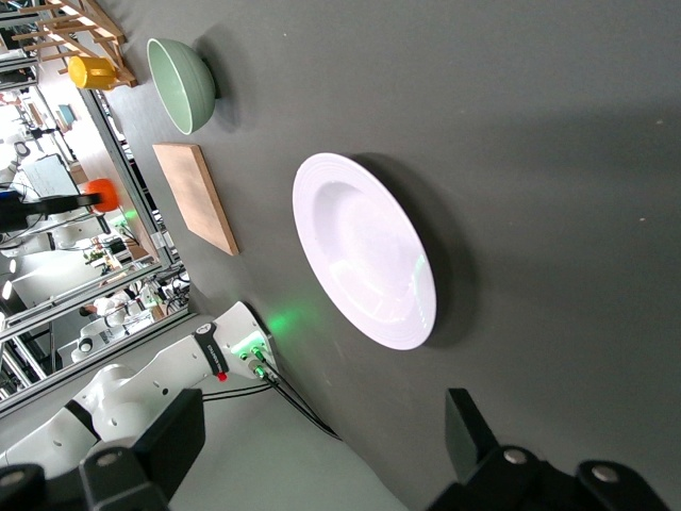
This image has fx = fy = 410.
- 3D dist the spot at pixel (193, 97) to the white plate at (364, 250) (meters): 0.327
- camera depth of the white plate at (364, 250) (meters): 0.451
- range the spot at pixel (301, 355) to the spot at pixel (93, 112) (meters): 1.694
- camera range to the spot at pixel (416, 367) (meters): 0.487
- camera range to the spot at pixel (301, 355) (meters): 0.841
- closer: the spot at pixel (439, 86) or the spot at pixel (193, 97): spot at pixel (439, 86)
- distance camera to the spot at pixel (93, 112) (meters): 1.853
